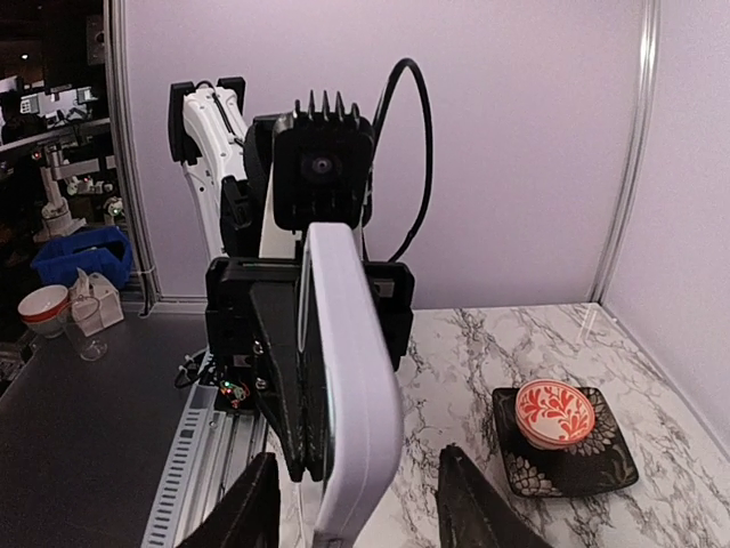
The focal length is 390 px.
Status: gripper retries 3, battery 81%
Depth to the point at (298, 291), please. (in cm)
16.3
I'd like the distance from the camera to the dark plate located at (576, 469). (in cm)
41.4
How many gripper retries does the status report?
3 retries
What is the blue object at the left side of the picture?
A blue plastic bin
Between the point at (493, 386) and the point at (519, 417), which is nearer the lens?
point at (519, 417)
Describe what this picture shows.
A robot arm with a camera and black gripper holds a white-edged object near a marble-patterned table with a patterned bowl on a dark square plate, while more dishes and equipment sit at the left.
